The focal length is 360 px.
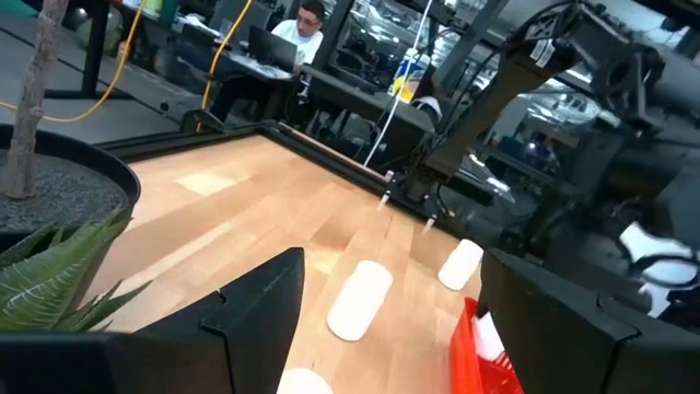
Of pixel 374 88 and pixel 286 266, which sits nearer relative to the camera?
pixel 286 266

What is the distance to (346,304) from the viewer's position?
0.340m

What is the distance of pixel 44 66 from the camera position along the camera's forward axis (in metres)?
0.184

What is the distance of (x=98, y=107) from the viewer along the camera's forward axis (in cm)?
291.5

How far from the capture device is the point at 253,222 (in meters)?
0.466

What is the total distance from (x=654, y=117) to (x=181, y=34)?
8.474ft

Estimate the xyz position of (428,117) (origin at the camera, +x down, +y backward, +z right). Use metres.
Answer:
(-0.319, -1.359, 0.287)

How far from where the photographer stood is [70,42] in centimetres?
387.5

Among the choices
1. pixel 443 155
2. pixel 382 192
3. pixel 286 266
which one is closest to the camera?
pixel 286 266

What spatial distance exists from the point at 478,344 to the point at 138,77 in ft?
14.294

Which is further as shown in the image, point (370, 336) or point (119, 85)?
point (119, 85)

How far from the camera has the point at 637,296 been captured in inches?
10.46

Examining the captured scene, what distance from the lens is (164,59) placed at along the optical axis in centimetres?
365.6

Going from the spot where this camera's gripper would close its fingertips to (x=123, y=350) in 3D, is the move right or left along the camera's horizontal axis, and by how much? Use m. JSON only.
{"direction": "left", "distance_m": 0.034}

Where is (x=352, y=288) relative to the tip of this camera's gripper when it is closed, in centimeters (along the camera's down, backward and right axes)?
(6.4, -22.7, -1.1)

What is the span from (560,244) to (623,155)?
8.6 centimetres

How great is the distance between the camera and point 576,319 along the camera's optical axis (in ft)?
0.208

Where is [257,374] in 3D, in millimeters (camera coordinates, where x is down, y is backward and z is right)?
(35, -71, -19)

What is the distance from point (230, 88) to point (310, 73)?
1.505 meters

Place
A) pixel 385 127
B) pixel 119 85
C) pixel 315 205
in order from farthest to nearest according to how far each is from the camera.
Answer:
pixel 119 85, pixel 385 127, pixel 315 205

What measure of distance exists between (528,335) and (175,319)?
73mm

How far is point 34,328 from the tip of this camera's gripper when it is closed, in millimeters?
138

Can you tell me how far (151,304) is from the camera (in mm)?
286

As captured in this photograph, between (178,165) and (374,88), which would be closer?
(178,165)

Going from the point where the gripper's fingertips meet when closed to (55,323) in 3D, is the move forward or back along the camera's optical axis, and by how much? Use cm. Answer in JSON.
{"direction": "forward", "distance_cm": 3.1}

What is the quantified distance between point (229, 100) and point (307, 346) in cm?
250.1

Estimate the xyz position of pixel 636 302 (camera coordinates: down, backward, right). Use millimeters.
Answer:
(77, -266, 215)
